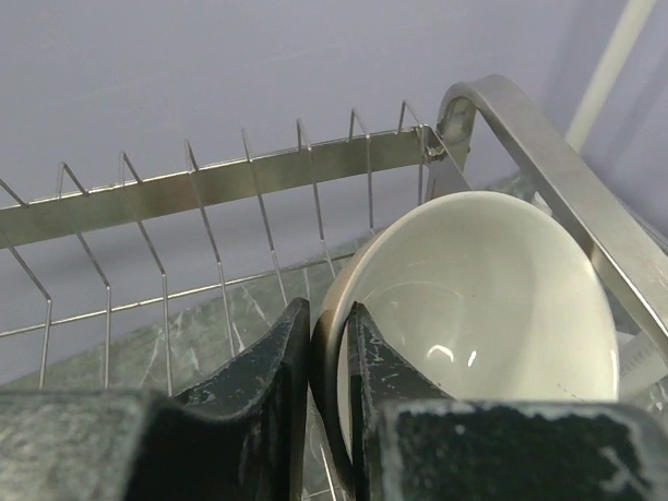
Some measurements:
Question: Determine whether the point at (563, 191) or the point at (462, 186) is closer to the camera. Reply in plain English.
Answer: Closer: the point at (563, 191)

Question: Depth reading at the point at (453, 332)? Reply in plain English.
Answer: It's 18.1 cm away.

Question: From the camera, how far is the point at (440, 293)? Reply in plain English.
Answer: Close to 17.6 cm.

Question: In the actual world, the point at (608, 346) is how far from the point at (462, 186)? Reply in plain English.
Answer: That's roughly 12.5 cm.

